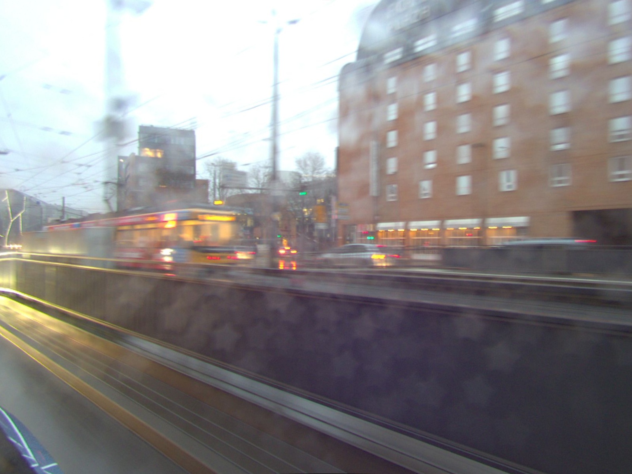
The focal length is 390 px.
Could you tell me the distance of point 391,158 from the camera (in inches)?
1610

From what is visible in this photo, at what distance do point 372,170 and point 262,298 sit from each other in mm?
32426

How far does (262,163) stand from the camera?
22632mm

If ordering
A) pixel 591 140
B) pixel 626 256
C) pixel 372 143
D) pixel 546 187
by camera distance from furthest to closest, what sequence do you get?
pixel 546 187 > pixel 591 140 > pixel 626 256 > pixel 372 143

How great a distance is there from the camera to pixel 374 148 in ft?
10.4

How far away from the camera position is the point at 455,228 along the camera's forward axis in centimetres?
3524

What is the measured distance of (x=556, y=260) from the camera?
12778 millimetres

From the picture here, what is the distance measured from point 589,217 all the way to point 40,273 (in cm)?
3976

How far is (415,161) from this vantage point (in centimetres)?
3876

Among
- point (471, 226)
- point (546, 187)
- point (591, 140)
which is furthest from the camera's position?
point (471, 226)

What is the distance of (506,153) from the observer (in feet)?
107

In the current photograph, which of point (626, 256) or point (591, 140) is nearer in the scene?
point (626, 256)

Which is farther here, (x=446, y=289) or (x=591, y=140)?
(x=591, y=140)

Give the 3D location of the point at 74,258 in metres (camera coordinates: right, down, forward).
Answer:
(-17.14, 1.45, 28.62)

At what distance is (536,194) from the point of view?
30.8 metres

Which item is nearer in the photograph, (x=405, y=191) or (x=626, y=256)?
(x=626, y=256)

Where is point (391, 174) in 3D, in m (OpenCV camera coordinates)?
(7.94, -6.31, 40.88)

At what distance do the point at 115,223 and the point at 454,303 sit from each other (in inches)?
802

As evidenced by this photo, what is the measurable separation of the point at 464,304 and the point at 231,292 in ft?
21.7

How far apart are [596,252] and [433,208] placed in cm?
2558

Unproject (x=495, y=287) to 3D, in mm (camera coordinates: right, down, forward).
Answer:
(4953, 1367, 10720)

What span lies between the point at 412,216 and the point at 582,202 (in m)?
14.4

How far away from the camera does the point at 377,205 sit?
138 feet
